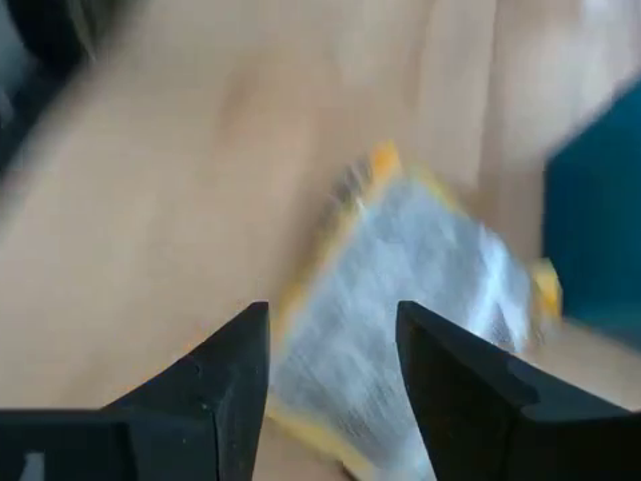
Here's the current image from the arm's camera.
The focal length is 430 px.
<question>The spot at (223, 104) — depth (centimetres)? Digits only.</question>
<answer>17.7</answer>
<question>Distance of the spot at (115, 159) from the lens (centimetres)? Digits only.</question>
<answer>15.3</answer>
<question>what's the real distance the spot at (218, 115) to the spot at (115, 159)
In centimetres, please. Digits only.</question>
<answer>4.5</answer>
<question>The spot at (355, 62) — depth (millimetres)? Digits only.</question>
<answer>214</answer>
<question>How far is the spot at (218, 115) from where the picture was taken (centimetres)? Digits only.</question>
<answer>17.5</answer>
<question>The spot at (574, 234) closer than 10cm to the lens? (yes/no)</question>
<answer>no</answer>
